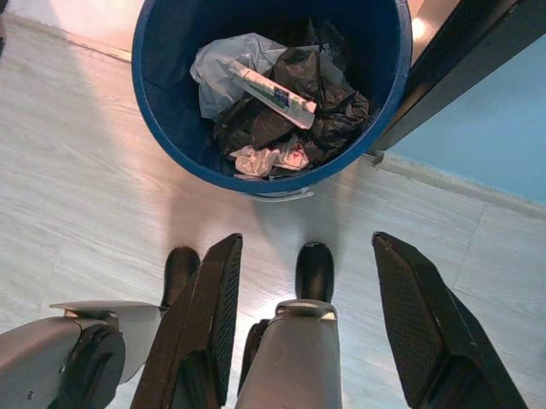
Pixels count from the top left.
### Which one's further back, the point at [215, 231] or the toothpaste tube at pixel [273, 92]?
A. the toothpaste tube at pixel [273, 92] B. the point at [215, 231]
B

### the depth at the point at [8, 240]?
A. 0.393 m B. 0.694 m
B

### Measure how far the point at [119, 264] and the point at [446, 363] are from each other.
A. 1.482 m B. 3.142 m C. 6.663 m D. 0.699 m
D

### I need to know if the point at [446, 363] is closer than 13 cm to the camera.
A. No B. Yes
B

